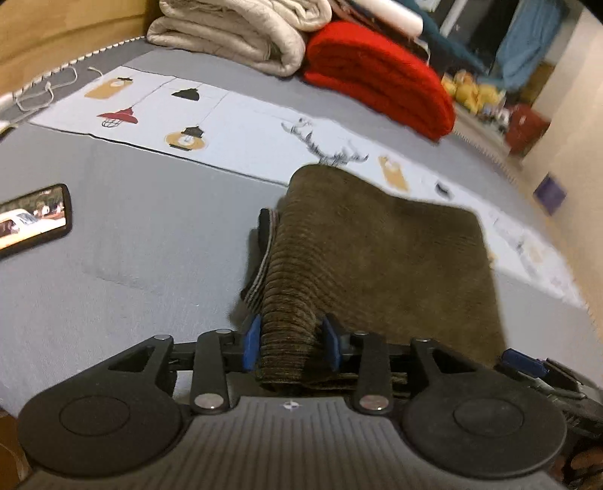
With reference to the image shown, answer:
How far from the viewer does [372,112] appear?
2.700ft

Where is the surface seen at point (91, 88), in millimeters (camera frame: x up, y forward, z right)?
(331, 385, -408)

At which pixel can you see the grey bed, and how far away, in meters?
(151, 234), 0.253 meters

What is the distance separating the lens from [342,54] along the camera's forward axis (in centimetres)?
69.2

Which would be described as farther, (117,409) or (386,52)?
(386,52)

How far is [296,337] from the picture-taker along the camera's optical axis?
13.1cm

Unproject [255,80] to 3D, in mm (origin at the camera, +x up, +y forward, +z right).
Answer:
(461, 651, -101)

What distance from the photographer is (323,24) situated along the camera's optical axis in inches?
26.17

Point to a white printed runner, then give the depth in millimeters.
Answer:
(245, 128), 447 millimeters

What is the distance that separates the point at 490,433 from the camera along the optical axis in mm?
41

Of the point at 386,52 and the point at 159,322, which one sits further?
the point at 386,52

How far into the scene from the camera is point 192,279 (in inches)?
9.47

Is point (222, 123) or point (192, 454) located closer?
point (192, 454)

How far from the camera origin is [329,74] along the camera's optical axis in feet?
2.521

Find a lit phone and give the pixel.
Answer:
(34, 222)

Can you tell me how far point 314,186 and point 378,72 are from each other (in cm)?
74.5

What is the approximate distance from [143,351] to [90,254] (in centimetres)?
19.1

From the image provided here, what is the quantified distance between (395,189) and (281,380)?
0.466 metres

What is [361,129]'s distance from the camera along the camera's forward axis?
656mm

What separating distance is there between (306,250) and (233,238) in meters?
0.137
